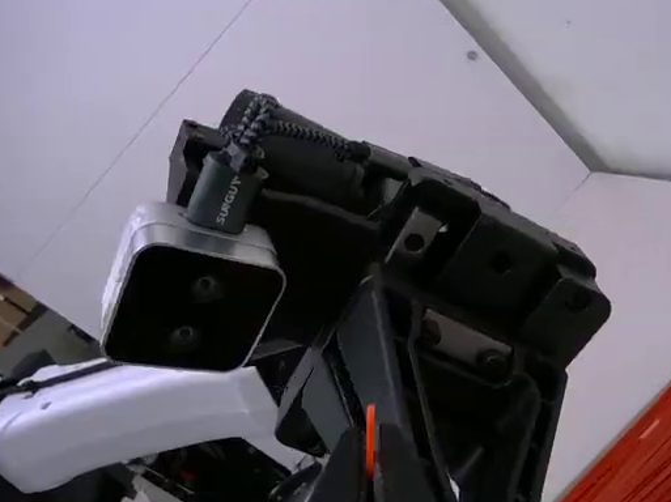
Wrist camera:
further back: the spot at pixel x=209, y=430 or the spot at pixel x=489, y=145	the spot at pixel x=489, y=145
viewer distance to the spot at pixel x=77, y=356	61.0 in
the spot at pixel x=366, y=90 depth estimate	32.0 in
the spot at pixel x=382, y=391 depth estimate	4.7 in
camera range to the spot at pixel x=198, y=276	5.3 in
range the spot at pixel x=366, y=90 to the spot at pixel x=198, y=276	28.8 in
